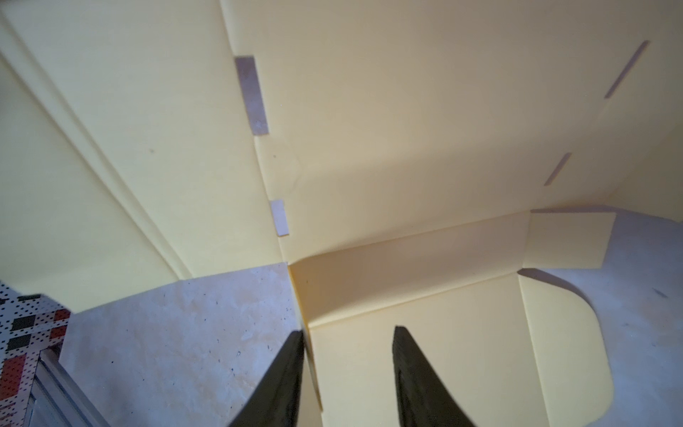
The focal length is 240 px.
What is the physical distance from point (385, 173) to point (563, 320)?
0.531 feet

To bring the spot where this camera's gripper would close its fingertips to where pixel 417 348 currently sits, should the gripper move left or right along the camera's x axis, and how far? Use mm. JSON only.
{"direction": "right", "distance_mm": 25}

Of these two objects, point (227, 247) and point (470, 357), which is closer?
point (227, 247)

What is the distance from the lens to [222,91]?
63 mm

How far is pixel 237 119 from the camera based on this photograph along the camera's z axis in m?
0.07

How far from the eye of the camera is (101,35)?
0.169 ft

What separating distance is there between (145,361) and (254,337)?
0.18m

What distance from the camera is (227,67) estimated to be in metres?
0.06

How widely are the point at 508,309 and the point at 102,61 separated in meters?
0.22

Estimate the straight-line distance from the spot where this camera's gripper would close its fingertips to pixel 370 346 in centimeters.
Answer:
5.6

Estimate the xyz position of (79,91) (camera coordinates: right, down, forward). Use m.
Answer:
(-0.062, -0.026, 0.056)

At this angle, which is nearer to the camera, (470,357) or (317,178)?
(317,178)

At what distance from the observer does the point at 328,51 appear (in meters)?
0.06

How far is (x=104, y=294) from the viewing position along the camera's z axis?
0.10 metres

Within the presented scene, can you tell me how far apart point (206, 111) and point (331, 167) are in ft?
0.13

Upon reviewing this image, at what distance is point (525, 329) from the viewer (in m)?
0.17

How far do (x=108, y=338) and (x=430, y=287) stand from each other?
0.45 meters

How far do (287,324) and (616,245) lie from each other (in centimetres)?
25.2

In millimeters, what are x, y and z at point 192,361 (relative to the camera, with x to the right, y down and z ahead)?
(-176, 165, 274)

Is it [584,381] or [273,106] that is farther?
[584,381]

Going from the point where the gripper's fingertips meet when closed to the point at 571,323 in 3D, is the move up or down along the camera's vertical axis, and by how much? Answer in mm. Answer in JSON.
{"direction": "down", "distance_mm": 19}

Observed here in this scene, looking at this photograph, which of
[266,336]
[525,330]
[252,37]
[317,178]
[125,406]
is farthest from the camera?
[125,406]

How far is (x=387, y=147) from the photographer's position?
88mm

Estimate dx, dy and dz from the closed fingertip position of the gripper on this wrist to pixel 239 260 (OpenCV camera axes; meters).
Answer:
(-0.048, -0.028, 0.017)

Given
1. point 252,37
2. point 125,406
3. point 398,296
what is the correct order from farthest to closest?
1. point 125,406
2. point 398,296
3. point 252,37

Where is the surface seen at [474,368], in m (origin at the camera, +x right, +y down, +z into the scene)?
(0.084, 0.098, 0.157)

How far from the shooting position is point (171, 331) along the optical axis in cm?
29.1
